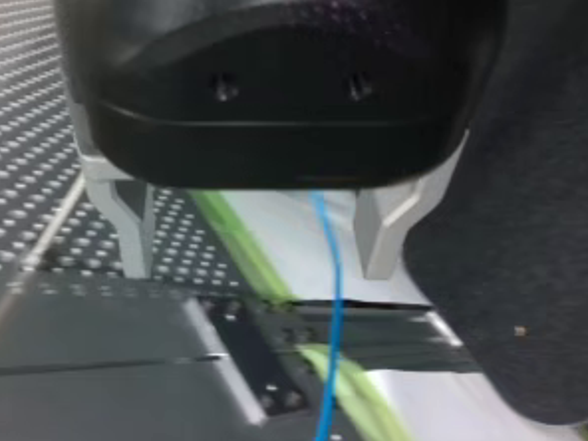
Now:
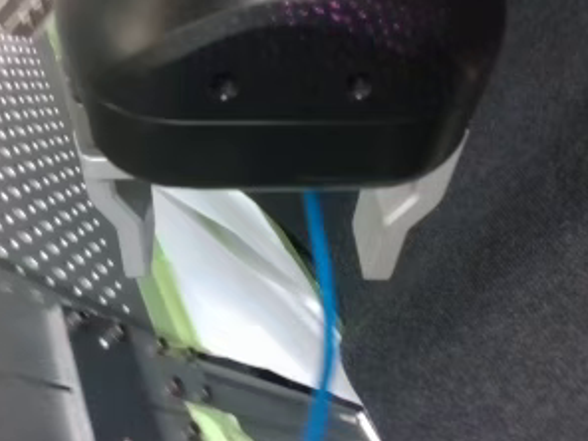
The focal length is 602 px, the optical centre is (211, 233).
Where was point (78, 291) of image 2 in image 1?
[198, 280]
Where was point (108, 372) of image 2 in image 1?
[240, 337]
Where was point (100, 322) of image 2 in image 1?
[223, 302]
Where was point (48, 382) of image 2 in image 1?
[202, 357]
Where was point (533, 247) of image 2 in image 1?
[561, 139]
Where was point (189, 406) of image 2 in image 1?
[300, 347]
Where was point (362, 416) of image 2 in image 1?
[431, 313]
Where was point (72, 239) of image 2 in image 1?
[180, 238]
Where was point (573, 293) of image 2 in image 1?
out of view
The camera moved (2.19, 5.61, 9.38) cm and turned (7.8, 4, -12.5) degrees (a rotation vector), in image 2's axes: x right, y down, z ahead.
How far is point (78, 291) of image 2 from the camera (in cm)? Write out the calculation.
In image 1: (198, 280)
Lens distortion: small
Corrected for the turn = (198, 280) rotated by (-7.8, -4, 12.5) degrees = (136, 355)
Parallax in y = 355 - 291 = 64 px
Pixels from centre = 355 - 233 = 122 px
Depth = (focal length · move down - pixels from centre · move ahead) / parallax = (602 · 5.61 - 122 · 9.38) / 64 = (3377.22 - 1144.36) / 64 = 2232.86 / 64 = 34.9 cm
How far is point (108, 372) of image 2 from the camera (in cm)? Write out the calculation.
In image 1: (240, 337)
Lens distortion: small
Corrected for the turn = (240, 337) rotated by (-7.8, -4, 12.5) degrees = (165, 423)
Parallax in x = 165 - 108 = 57 px
Pixels from centre = 165 - 211 = -46 px
Depth = (focal length · move right - pixels from centre · move ahead) / parallax = (602 · 2.19 - (-46) · 9.38) / 57 = (1318.38 - (-431.48)) / 57 = 1749.86 / 57 = 30.7 cm
